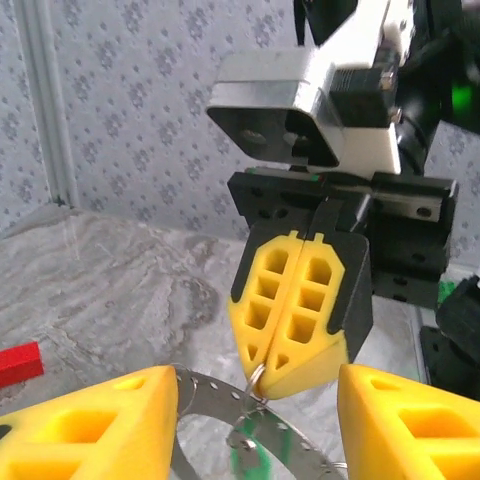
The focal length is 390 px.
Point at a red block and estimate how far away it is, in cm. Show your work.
Location: (13, 365)
Edge pixels: (5, 350), (14, 383)
Span in the image = sqrt((14 - 5)^2 + (383 - 350)^2) = 34 px
Real span: about 3.8 cm
Depth = focal length * real span / span in the image = 390 * 3.8 / 34 = 43.6 cm
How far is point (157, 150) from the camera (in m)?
0.786
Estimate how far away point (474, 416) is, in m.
0.066
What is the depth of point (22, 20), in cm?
68.9
